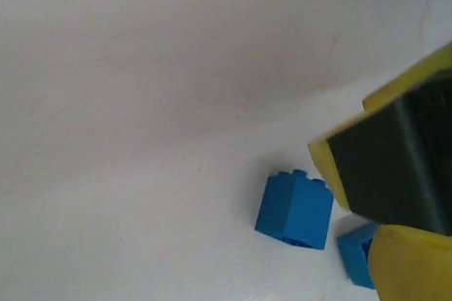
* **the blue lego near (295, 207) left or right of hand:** Right.
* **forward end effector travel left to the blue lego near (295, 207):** 11.3 centimeters.
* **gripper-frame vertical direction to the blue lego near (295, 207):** Down.
